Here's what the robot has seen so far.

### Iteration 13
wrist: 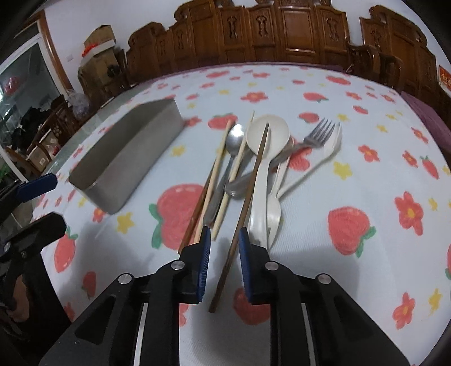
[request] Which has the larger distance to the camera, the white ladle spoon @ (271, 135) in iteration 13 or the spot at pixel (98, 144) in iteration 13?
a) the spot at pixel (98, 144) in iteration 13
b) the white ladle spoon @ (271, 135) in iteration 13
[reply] a) the spot at pixel (98, 144) in iteration 13
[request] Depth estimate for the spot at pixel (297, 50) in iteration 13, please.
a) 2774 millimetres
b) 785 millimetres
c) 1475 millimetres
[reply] b) 785 millimetres

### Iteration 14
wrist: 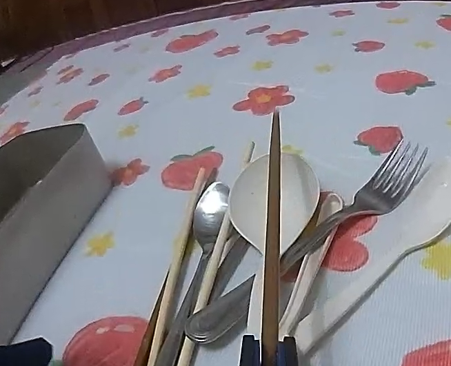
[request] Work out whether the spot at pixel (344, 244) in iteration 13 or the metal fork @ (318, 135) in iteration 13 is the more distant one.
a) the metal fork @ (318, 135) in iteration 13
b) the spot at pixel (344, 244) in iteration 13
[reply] a) the metal fork @ (318, 135) in iteration 13
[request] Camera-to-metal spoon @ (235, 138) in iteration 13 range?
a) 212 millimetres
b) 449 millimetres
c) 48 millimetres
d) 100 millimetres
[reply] a) 212 millimetres
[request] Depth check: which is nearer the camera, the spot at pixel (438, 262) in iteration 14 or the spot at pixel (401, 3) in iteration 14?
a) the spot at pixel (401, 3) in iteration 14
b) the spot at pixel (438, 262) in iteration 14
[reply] b) the spot at pixel (438, 262) in iteration 14
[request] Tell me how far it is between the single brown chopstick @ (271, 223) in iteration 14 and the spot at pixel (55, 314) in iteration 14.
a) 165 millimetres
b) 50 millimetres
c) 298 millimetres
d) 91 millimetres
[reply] a) 165 millimetres
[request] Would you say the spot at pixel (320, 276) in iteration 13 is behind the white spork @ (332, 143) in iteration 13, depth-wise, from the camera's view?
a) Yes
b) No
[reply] b) No
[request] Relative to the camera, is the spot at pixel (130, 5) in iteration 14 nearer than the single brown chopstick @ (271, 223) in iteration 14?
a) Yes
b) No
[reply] b) No
